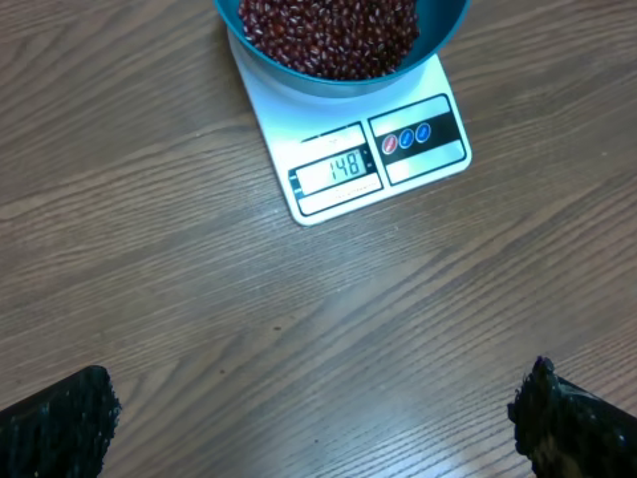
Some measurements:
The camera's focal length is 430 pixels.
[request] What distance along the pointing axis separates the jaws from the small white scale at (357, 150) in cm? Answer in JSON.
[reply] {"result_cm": 26.1}
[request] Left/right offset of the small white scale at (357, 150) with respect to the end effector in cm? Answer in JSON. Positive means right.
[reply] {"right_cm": 2.5}
